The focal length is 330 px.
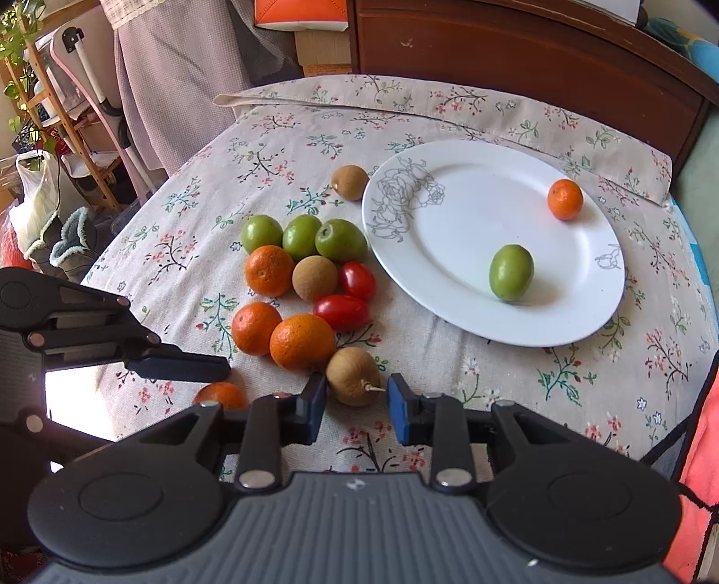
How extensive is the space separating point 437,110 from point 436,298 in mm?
255

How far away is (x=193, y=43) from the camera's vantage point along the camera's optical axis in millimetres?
384

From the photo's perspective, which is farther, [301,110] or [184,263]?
[301,110]

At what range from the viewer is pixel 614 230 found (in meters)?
0.232

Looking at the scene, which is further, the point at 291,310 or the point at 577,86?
the point at 577,86

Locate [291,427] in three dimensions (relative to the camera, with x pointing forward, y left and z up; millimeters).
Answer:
(92, 18, -37)

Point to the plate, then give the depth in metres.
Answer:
(472, 306), 0.185 metres

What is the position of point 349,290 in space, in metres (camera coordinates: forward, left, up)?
(0.195, 0.003, 0.007)

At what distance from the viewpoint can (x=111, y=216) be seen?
69.4 centimetres

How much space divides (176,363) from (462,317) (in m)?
0.152

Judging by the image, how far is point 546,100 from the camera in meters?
0.286

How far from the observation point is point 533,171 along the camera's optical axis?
25.4 cm

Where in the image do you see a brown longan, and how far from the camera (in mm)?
[353,375], 152 mm

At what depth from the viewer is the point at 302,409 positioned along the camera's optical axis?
9.9 cm

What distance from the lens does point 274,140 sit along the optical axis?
31.6cm

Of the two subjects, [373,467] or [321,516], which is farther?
[373,467]

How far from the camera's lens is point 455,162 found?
0.864ft

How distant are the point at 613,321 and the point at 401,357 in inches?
6.24

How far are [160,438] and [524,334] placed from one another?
0.176 metres
